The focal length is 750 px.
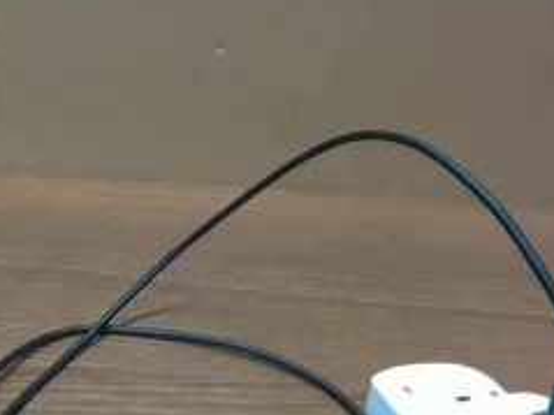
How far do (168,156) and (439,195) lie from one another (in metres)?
0.220

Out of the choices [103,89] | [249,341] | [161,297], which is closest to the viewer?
[249,341]

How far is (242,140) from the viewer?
2.042 feet

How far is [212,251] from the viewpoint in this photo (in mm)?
530

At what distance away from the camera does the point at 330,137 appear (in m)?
0.629

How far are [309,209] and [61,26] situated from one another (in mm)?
241

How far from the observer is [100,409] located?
36.8 centimetres

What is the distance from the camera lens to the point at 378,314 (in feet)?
1.595

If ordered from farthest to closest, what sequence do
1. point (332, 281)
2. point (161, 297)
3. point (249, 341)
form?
point (332, 281)
point (161, 297)
point (249, 341)

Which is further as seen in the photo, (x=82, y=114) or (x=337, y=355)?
(x=82, y=114)

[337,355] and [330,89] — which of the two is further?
[330,89]

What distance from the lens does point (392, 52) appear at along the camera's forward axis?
60.5 cm

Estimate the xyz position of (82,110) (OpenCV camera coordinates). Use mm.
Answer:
(-158, -80, 599)

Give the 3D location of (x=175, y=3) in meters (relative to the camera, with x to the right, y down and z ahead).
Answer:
(-0.078, -0.156, 0.573)

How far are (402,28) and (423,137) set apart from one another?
8.9 centimetres

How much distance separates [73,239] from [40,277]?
53mm

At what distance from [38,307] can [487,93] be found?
38.1 cm

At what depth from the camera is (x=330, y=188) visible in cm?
64.6

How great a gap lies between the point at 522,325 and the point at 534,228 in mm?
147

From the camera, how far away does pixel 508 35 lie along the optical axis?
609 mm

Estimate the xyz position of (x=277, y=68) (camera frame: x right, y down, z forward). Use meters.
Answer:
(-0.002, -0.108, 0.601)

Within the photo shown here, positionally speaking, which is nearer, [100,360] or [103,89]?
[100,360]

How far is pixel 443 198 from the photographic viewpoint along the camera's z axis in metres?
0.656
